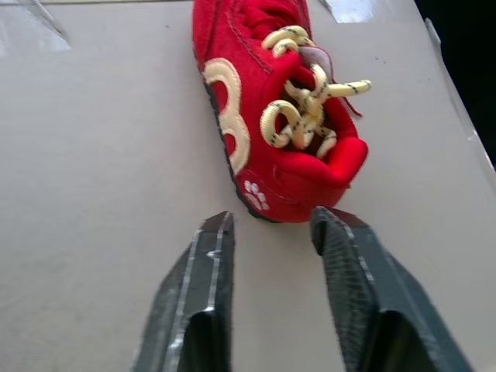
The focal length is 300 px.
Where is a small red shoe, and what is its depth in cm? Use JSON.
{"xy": [295, 150], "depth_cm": 12.1}
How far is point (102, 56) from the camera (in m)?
0.153
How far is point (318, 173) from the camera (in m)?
0.112
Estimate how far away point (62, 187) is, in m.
0.134
